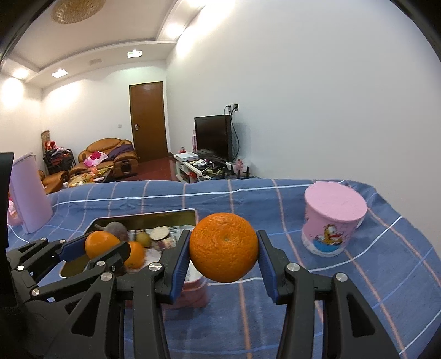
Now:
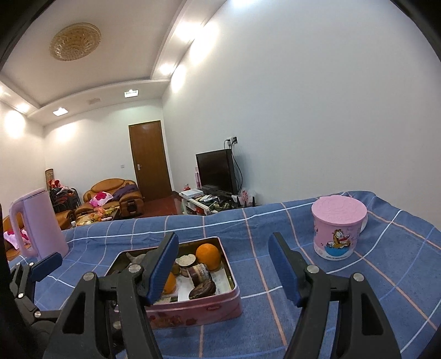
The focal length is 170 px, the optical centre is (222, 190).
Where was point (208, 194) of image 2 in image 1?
[203, 159]
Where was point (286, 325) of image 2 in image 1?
[253, 325]
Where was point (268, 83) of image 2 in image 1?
[277, 54]
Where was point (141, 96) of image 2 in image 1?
[145, 57]
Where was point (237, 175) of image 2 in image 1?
[234, 143]
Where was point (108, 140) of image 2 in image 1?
[107, 100]
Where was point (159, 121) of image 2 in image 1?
[161, 82]
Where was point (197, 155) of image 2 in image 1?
[196, 118]
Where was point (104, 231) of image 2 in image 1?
[84, 195]
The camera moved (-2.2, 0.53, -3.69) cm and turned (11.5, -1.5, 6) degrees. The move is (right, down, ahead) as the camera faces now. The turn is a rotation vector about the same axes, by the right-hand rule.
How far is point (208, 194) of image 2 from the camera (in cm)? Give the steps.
Same point in image 1: (203, 159)
Lens distortion: small
Corrected for the turn = (203, 159) rotated by (-11.5, 1.5, -6) degrees = (206, 195)
Disparity in x = 206 - 208 = -2 px, too small to triangulate
Estimated depth ≈ 210.0 cm
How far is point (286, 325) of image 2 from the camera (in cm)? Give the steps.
Same point in image 1: (253, 325)
Lens distortion: too large to triangulate
Estimated depth ≈ 13.7 cm
